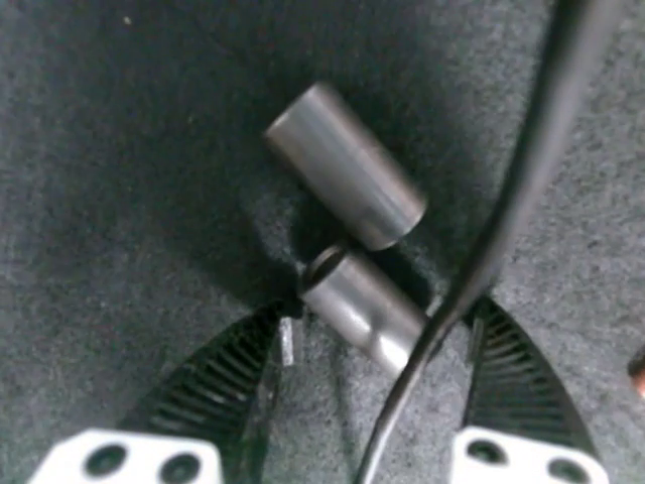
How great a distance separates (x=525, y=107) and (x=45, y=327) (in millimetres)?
138

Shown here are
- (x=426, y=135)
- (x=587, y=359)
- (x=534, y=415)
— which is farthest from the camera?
(x=587, y=359)

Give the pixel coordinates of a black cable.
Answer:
(504, 211)

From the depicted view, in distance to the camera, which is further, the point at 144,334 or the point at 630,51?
the point at 144,334

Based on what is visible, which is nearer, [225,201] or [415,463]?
[225,201]

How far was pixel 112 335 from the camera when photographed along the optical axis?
13.0 centimetres

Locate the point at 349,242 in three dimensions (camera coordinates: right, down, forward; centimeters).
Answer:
(0.4, 0.0, 11.5)

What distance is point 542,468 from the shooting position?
7.2cm

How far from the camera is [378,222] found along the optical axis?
0.100 metres

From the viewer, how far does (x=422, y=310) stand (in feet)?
0.404

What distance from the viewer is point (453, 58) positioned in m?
0.098

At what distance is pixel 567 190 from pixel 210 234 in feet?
0.290

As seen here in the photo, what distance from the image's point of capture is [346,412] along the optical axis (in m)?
0.139

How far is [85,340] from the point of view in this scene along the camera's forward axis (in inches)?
5.15

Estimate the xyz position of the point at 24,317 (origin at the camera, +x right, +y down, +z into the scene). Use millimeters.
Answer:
(-87, 21, 128)

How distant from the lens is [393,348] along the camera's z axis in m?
0.112

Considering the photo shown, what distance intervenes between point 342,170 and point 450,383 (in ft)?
0.246

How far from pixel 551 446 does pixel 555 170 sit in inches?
2.42
